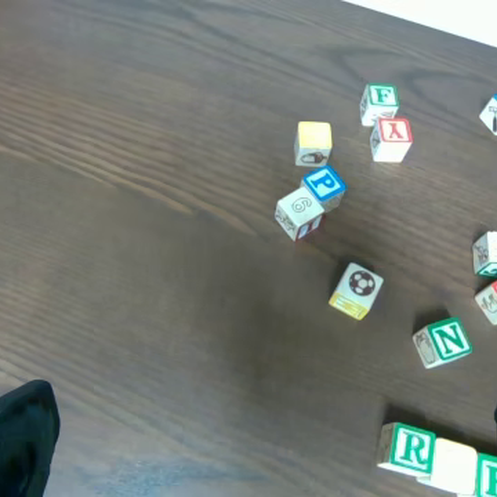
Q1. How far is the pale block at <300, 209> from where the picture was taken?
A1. approximately 38.1 centimetres

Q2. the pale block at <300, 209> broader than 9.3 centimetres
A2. no

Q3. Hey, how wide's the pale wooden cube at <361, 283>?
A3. approximately 2.9 centimetres

